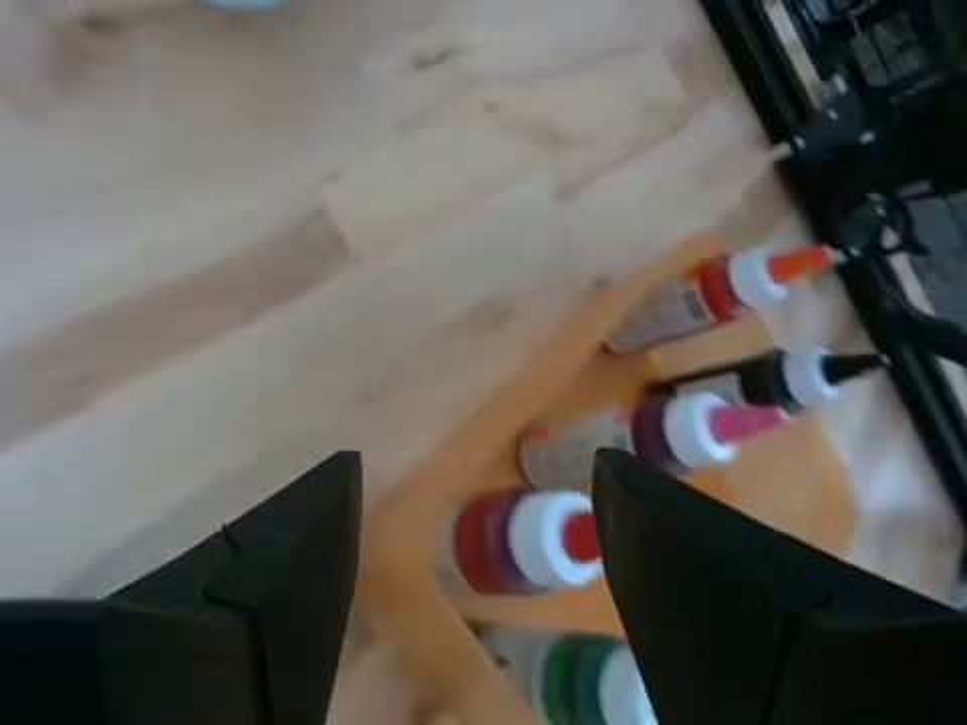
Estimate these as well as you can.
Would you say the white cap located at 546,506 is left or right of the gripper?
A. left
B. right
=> B
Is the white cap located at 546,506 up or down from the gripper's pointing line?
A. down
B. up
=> A
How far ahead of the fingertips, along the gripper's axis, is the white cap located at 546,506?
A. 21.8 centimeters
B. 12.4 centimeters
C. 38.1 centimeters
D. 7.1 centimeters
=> D
